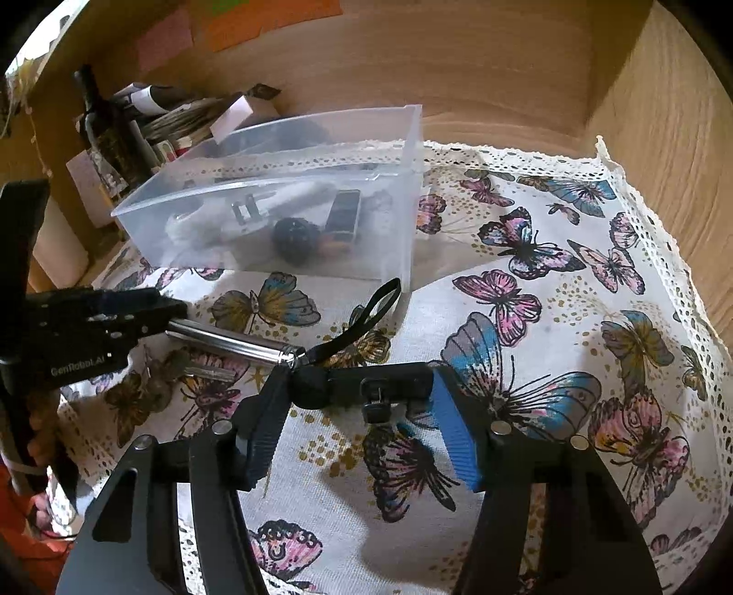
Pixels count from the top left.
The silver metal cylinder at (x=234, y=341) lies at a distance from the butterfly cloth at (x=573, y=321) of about 194 mm.
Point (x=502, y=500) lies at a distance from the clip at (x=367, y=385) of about 72 mm.
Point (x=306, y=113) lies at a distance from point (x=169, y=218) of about 275 mm.
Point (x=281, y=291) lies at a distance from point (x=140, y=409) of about 125 mm.
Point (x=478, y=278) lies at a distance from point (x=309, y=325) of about 105 mm.
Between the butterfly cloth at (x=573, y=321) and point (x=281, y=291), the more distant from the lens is point (x=281, y=291).
